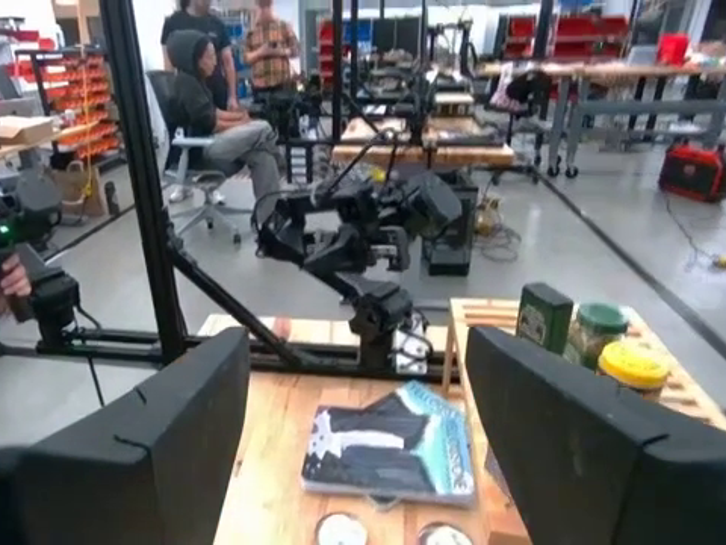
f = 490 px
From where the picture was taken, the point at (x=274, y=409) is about 0.77 meters away.
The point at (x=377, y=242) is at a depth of 0.64 meters.
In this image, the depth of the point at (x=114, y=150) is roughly 4.37 meters.
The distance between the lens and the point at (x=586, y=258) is 3.35 meters.
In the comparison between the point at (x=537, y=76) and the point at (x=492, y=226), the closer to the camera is the point at (x=492, y=226).
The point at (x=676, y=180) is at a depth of 4.57 meters.
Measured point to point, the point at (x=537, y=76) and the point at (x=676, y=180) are 1.59 meters apart.
